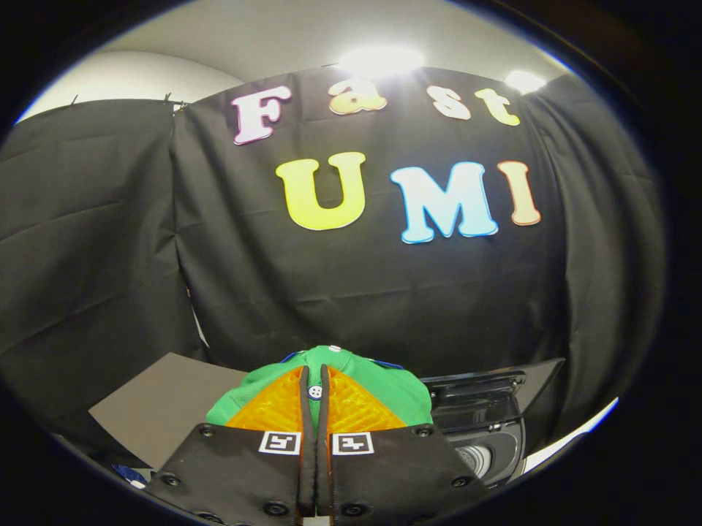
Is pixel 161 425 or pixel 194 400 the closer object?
pixel 161 425

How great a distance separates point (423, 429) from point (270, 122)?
1063 mm

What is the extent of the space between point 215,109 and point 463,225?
46.75 inches

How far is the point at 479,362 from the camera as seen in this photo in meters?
0.870

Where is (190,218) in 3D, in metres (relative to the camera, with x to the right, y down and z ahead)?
(-0.637, -0.219, 0.794)

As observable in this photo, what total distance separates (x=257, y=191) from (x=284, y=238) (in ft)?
0.763

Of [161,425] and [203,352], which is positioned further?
[203,352]

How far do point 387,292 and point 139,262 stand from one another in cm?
94.5

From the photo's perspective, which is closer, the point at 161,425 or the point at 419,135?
the point at 161,425

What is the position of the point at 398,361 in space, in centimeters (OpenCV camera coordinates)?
(20.3, 45.3, 88.7)

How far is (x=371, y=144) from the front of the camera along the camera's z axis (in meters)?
0.784

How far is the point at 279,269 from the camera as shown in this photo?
0.866m

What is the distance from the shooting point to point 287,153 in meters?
0.798

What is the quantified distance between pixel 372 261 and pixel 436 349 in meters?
0.484

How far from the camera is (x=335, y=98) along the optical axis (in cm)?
75.2

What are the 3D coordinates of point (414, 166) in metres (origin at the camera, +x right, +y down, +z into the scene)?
(0.238, -0.396, 0.775)

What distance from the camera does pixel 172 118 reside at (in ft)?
2.255

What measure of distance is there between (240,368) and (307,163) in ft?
3.463

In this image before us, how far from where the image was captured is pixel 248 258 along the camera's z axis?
2.812ft

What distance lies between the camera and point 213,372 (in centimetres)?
36.2

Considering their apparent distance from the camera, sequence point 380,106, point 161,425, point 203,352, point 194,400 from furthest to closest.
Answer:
point 203,352 > point 380,106 > point 194,400 > point 161,425

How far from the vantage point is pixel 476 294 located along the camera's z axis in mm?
815

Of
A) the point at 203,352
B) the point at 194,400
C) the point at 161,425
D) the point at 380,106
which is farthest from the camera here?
the point at 203,352
